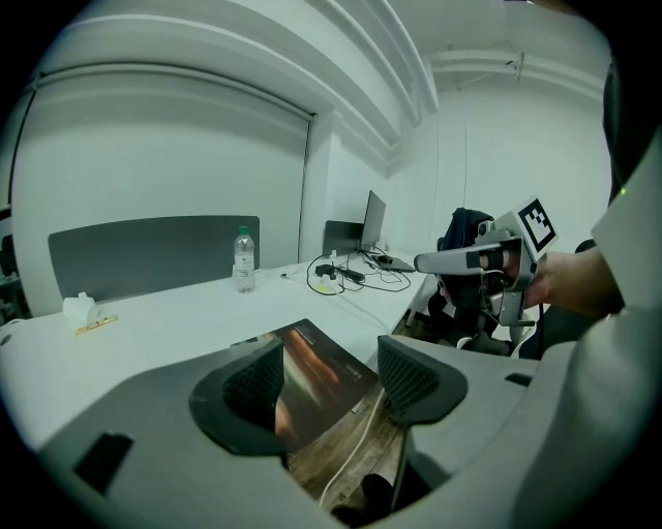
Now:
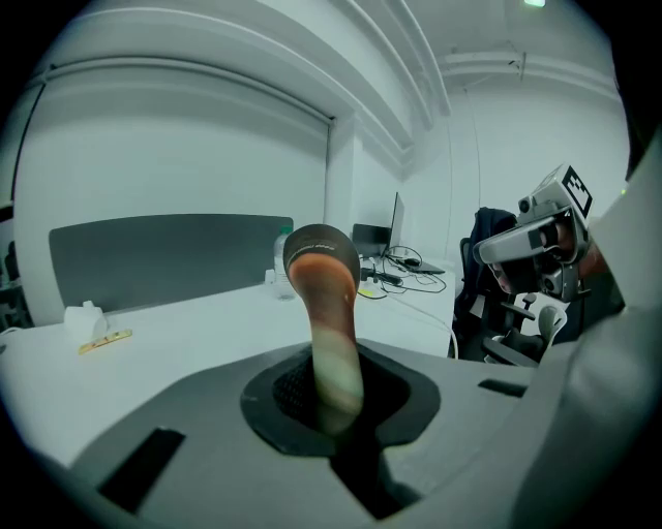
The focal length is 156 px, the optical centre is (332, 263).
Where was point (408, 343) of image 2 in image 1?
[337, 339]
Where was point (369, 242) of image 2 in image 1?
[345, 237]
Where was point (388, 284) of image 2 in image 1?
[349, 281]
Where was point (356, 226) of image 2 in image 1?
[329, 223]
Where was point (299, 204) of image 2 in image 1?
[275, 201]
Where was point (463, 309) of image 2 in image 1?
[437, 307]
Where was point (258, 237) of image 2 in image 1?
[225, 235]
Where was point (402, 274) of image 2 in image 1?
[369, 271]
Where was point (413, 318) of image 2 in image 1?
[356, 316]
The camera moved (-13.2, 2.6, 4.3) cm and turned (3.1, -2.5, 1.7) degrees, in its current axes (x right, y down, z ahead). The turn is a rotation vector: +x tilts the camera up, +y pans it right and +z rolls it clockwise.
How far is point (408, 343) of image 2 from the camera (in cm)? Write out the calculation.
In image 1: (337, 339)
Lens distortion: too large to triangulate
Depth ≈ 30.1 cm
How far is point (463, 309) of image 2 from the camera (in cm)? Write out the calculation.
In image 1: (437, 307)
Lens distortion: too large to triangulate
Depth ≈ 94.6 cm
